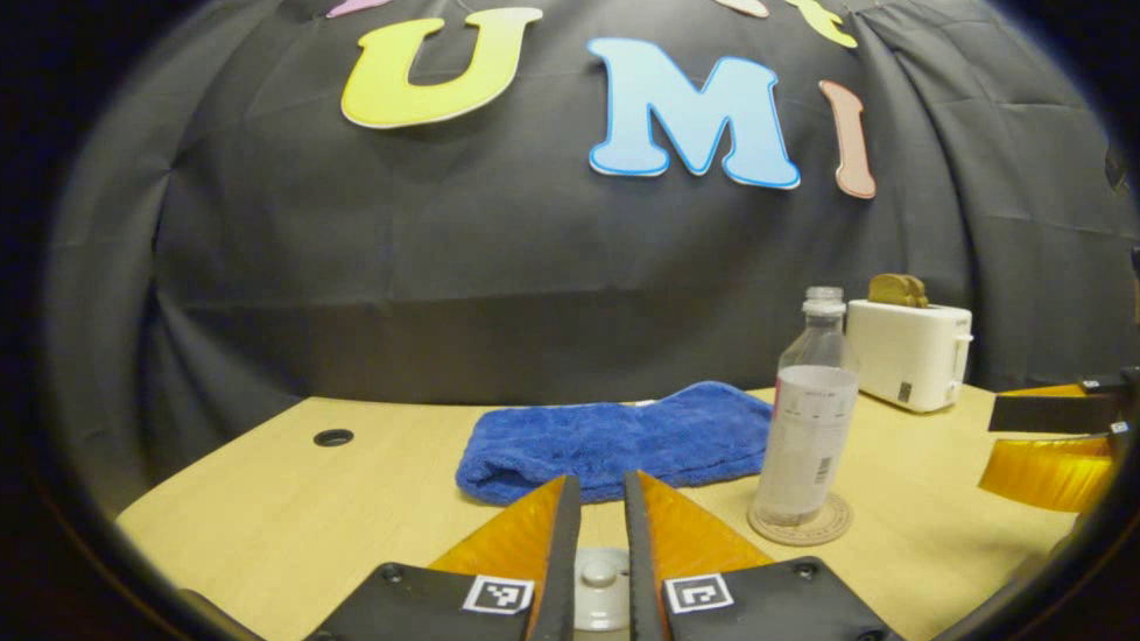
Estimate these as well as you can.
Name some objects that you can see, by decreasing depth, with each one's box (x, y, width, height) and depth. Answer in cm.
1. blue letter: [587, 38, 213, 151]; 51.3 cm
2. yellow letter: [342, 7, 201, 121]; 41.9 cm
3. blue towel: [456, 381, 316, 124]; 37.9 cm
4. round coaster: [747, 493, 105, 54]; 23.1 cm
5. clear plastic bottle: [752, 287, 108, 239]; 21.3 cm

